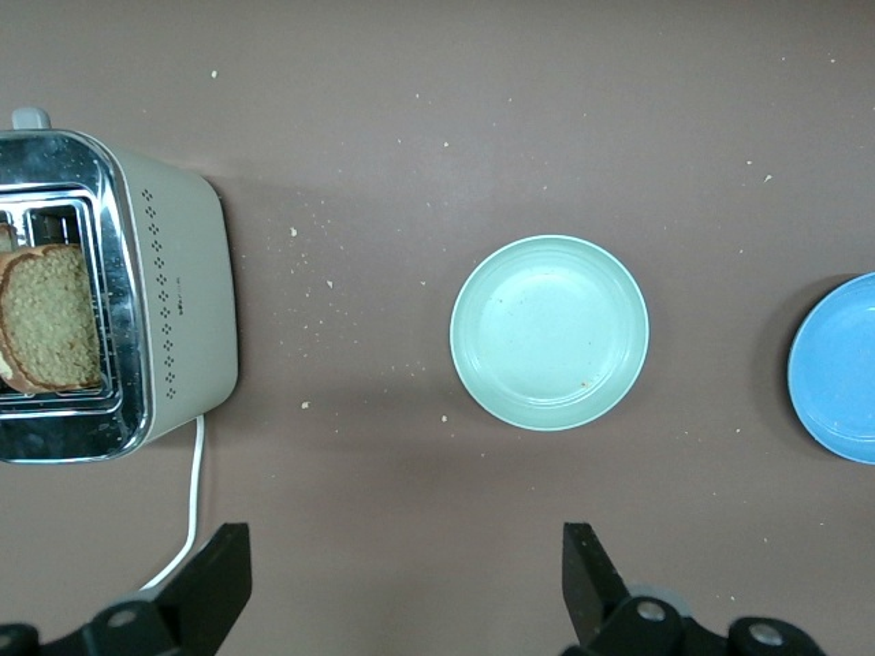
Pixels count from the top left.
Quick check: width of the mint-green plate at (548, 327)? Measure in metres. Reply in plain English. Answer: The physical width of the mint-green plate at (548, 327) comes out to 0.199m.
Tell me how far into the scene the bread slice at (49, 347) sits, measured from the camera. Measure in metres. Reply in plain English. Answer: The estimated depth of the bread slice at (49, 347) from the camera is 0.373m.
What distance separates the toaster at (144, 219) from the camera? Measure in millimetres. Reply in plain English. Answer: The distance from the camera to the toaster at (144, 219) is 402mm.
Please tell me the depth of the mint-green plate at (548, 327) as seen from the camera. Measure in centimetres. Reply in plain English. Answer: The distance from the camera to the mint-green plate at (548, 327) is 54.5cm.
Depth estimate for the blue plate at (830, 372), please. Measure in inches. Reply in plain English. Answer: Seen from the camera, the blue plate at (830, 372) lies at a depth of 21.2in.
